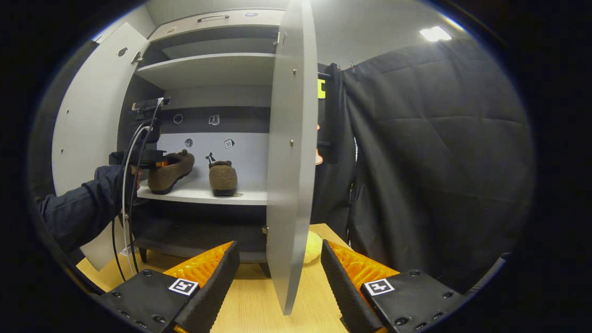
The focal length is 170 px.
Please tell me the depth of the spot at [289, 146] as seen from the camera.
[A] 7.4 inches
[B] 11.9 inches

A

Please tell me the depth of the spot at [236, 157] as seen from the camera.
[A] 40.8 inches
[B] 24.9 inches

B

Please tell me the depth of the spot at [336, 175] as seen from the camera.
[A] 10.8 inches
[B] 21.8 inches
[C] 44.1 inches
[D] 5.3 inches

C

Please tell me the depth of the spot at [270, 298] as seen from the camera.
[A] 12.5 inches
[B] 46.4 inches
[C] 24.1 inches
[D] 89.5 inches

A

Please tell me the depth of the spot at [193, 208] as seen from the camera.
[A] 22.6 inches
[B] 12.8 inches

A

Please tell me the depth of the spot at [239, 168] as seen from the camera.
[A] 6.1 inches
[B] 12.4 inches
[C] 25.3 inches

C

